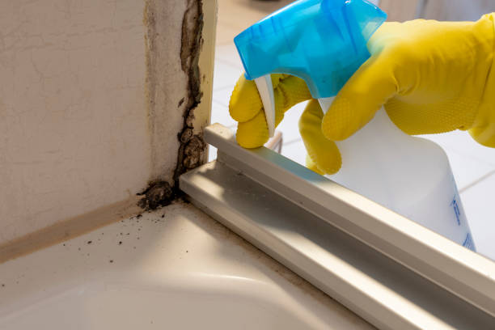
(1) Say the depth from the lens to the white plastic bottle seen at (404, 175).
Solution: approximately 48.9 centimetres
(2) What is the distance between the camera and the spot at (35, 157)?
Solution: approximately 39.4 centimetres
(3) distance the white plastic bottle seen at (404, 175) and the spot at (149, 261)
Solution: approximately 18.9 centimetres
